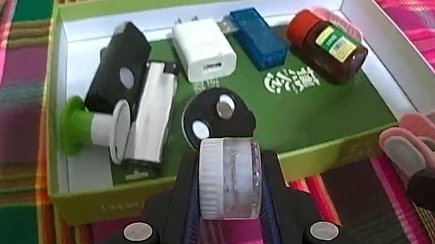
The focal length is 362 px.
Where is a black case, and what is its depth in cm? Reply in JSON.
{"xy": [117, 70], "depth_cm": 20.4}
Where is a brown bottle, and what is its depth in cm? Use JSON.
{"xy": [328, 48], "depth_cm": 23.5}
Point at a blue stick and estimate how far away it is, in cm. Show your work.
Location: (258, 42)
Edge pixels: (243, 50), (270, 26)
Apparent size = √((270 - 243)² + (50 - 26)²) = 36 px
Physical size ≈ 2.7 cm
Depth = focal length × physical size / apparent size = 362 × 2.7 / 36 = 27.2 cm
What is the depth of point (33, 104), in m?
0.21
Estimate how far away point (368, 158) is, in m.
0.21
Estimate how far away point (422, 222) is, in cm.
17.7
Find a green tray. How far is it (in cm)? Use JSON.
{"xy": [132, 197], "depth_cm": 15.2}
